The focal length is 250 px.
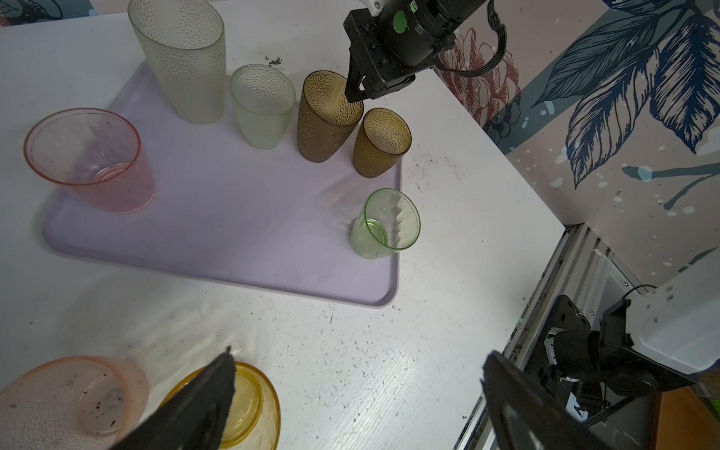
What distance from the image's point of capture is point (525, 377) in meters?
0.08

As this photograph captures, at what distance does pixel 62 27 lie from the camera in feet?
1.06

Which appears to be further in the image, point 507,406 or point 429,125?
point 429,125

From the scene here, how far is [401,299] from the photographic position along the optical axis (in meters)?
0.35

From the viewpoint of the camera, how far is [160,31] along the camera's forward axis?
26.8 cm

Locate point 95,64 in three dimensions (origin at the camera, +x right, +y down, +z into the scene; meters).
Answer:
(-0.335, -0.183, 0.320)

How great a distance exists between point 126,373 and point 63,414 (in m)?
0.08

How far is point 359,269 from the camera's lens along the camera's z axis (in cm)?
34.4

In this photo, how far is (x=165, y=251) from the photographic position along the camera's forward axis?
0.27 metres

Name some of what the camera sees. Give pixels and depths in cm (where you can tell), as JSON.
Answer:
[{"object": "green glass", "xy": [386, 226]}, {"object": "short brown glass", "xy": [381, 142]}, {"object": "tray", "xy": [234, 242], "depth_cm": 30.1}, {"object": "tall brown glass", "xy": [327, 117]}, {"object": "worktop", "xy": [389, 350], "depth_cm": 32.2}, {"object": "short frosted glass", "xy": [261, 104]}]

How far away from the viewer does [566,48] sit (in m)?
0.45

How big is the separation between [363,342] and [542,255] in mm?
398

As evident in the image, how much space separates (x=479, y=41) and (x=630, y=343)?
0.55m

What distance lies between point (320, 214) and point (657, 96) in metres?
0.56

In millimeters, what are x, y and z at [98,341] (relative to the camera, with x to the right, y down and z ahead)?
(-240, 105, 233)

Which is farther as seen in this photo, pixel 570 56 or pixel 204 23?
pixel 570 56

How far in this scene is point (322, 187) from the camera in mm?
369

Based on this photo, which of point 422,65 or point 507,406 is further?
point 422,65
